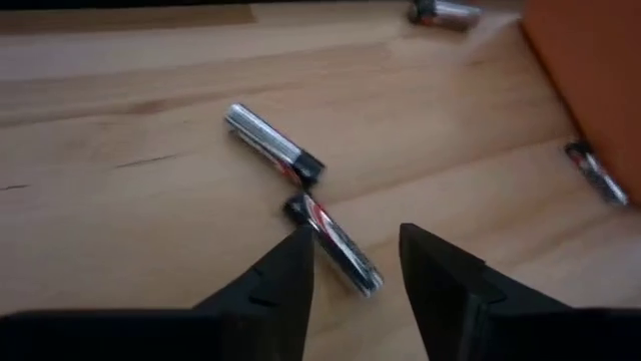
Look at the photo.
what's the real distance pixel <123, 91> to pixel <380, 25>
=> 0.156 m
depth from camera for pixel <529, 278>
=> 0.156 m
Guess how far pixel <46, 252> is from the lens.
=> 0.113 m
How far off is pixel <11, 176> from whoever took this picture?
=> 0.121 m
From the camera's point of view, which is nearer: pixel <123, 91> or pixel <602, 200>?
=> Pixel <123, 91>
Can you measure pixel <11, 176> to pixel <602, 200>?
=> 0.292 m
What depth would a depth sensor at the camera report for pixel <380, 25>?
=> 0.211 m
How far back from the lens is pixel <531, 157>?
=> 0.192 m
